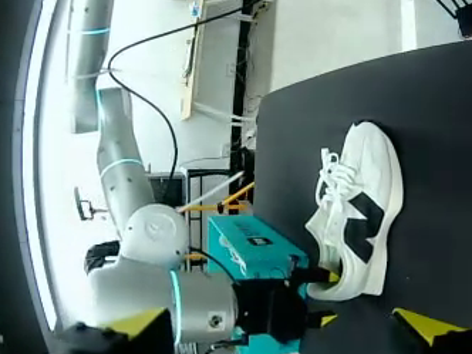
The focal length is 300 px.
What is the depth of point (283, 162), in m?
0.798
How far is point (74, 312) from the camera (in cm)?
300.3
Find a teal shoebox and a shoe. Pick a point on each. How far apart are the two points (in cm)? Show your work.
Teal shoebox: pixel (243, 243), depth ≈ 74.1 cm
Shoe: pixel (360, 181), depth ≈ 42.8 cm
Offset in the image plane ≈ 24.7 cm
Depth offset = 74.1 - 42.8 = 31.3 cm
Distance = √(offset in the image plane² + depth offset²) = √(24.7² + 31.3²) = 39.9 cm
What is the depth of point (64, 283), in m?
2.897
